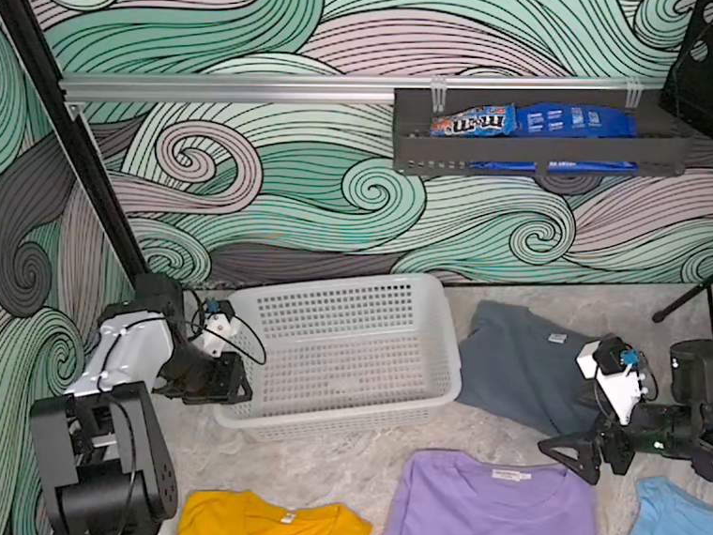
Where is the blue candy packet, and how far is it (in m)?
(559, 120), 0.936 m
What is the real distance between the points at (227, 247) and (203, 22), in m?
0.383
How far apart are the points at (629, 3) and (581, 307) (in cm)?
49.8
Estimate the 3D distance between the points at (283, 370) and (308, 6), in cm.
53.8
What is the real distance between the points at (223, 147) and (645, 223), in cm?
71.3
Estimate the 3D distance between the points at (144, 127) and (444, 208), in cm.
48.1
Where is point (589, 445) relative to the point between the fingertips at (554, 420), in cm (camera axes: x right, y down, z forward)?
2.1, 1.5, -10.3
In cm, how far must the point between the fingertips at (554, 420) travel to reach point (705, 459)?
22.0
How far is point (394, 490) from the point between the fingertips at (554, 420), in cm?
27.2
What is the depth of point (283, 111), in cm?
102.9
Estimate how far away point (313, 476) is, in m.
0.990
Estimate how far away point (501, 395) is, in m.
1.051
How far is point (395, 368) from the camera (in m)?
1.111
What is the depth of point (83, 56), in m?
0.950
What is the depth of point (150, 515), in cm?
58.3
